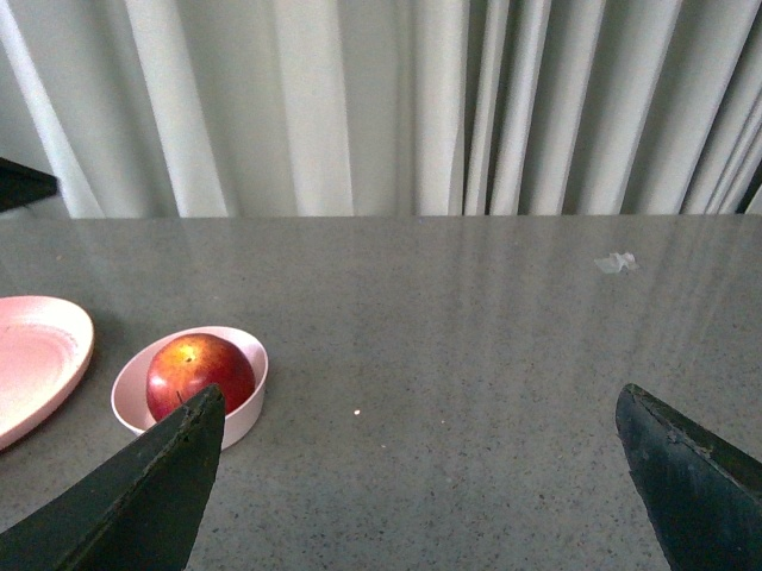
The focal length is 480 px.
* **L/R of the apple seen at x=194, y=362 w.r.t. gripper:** Left.
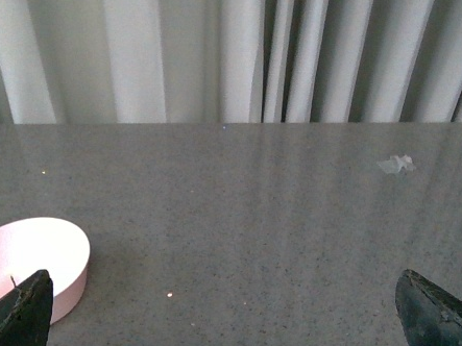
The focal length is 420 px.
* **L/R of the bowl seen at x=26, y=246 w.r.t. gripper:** Left.
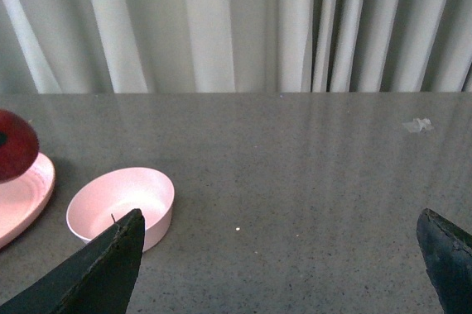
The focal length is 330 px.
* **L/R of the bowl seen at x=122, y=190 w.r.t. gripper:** Left.
